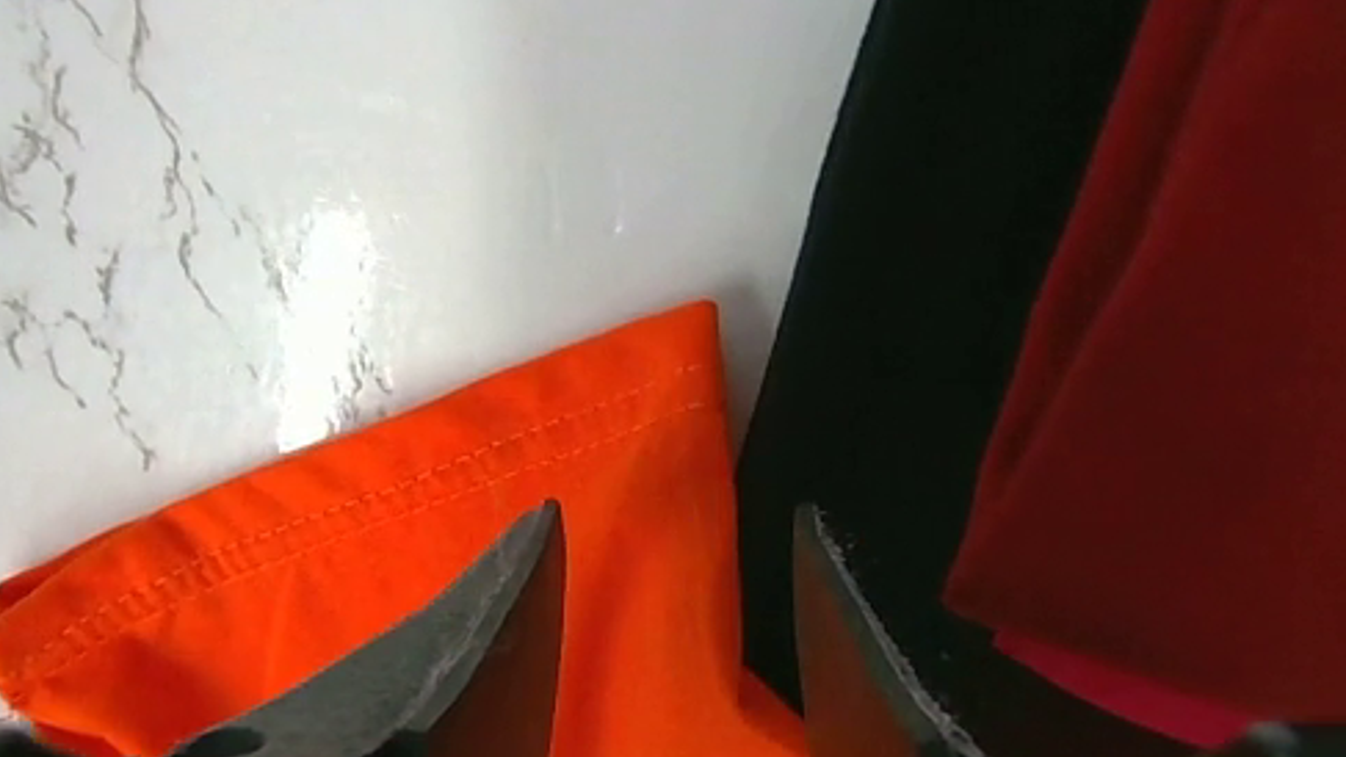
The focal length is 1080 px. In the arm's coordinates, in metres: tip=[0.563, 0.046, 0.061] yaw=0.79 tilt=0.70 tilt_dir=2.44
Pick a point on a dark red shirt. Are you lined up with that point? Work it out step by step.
Dark red shirt: at (1330, 227)
Going straight down, the gripper lands at: (690, 480)
Error right in the picture ≈ 0.068 m
Error up in the picture ≈ 0.044 m
Picture right, in the arm's axes = (cos(yaw), sin(yaw)) = (cos(0.79), sin(0.79)) = (0.704, 0.710)
Picture up, in the arm's axes = (-sin(yaw), cos(yaw)) = (-0.710, 0.704)
Move = error right × picture right + error up × picture up = 0.068 × (0.704, 0.710) + 0.044 × (-0.710, 0.704) = (0.017, 0.079) m
Target = tip + move = (0.563, 0.046) + (0.017, 0.079) = (0.580, 0.125) m
Length of the move = √(0.017² + 0.079²) = 0.081 m
Lined up (within 0.02 m)? 0.081 ≥ 0.02, so no
